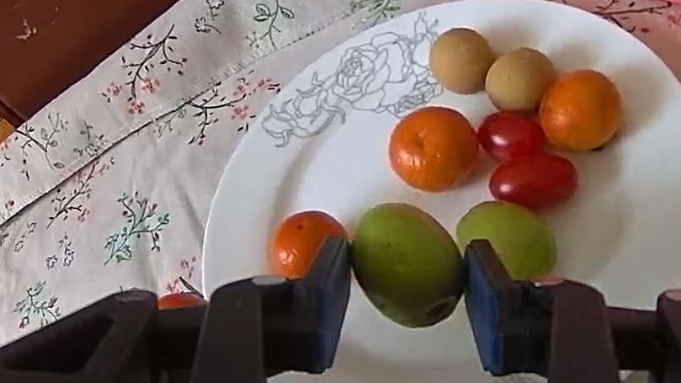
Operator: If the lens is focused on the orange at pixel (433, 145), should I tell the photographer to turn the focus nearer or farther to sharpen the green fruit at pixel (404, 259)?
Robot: nearer
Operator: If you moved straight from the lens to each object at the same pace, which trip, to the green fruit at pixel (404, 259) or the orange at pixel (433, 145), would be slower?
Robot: the orange
